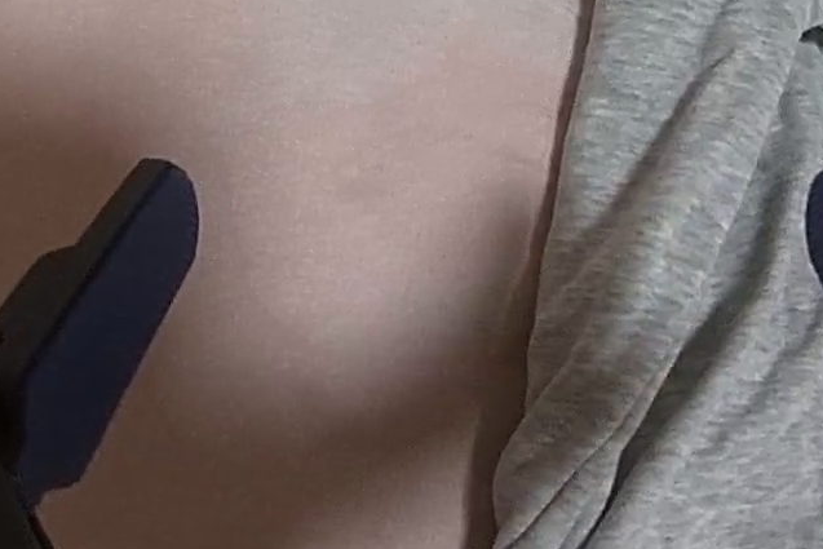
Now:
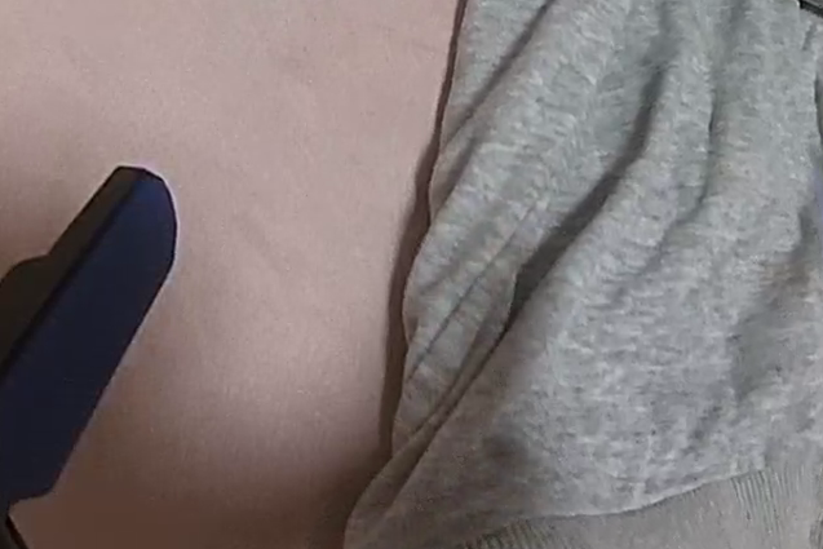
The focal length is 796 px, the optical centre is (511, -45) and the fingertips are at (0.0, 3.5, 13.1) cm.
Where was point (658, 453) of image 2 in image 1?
out of view
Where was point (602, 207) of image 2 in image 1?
[716, 359]
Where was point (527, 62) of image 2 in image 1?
[654, 206]
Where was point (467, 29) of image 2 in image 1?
[575, 141]
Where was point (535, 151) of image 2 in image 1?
[659, 317]
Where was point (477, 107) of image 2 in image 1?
[590, 253]
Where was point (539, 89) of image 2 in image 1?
[667, 243]
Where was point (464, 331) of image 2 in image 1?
[564, 517]
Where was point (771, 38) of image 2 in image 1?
out of view
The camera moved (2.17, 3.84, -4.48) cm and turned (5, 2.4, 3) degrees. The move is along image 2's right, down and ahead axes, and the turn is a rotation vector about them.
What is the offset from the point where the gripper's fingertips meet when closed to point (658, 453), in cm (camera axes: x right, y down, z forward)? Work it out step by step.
In image 1: out of view, so can't triangulate
Estimated depth ≈ 17.8 cm
Right of the camera ≈ 3.9 cm
Down from the camera ≈ 13.2 cm
Offset = (right, down, depth) − fingertips = (3.9, 13.2, 17.8) − (0.0, 3.5, 13.1) = (3.9, 9.7, 4.7) cm
Would closing now pinch that exact spot? no
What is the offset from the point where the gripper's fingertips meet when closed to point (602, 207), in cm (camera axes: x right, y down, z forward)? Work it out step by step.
In image 1: (716, 359)
Lens distortion: too large to triangulate
Estimated depth ≈ 20.1 cm
Right of the camera ≈ 2.4 cm
Down from the camera ≈ 6.6 cm
Offset = (right, down, depth) − fingertips = (2.4, 6.6, 20.1) − (0.0, 3.5, 13.1) = (2.4, 3.1, 7.0) cm
Would closing now pinch that exact spot? no
